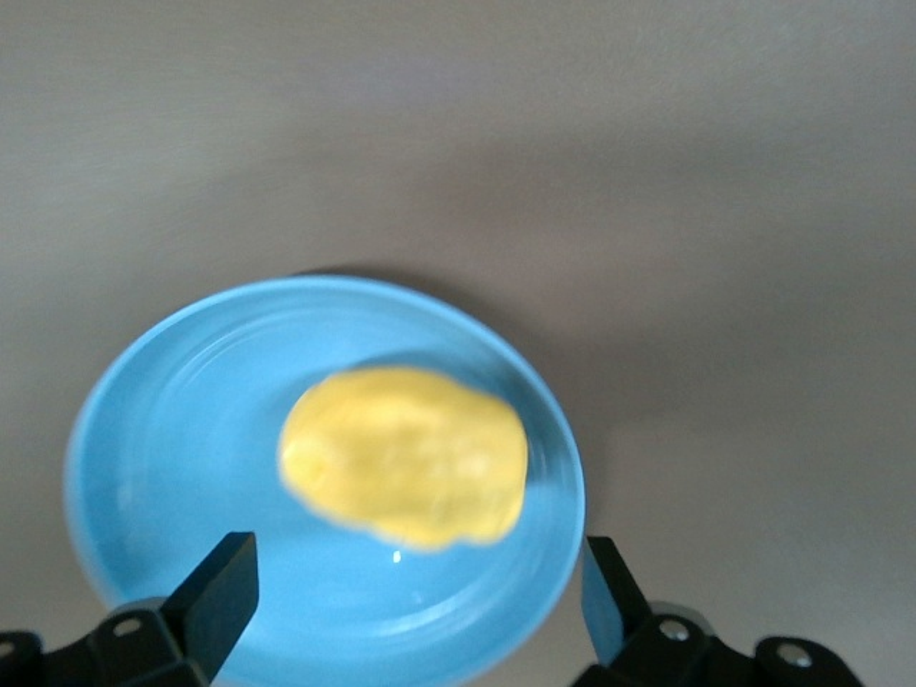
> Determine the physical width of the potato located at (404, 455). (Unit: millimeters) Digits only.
60
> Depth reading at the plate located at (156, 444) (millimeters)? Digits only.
220
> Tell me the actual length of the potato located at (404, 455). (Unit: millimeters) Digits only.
87
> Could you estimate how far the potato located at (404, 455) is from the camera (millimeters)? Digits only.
183
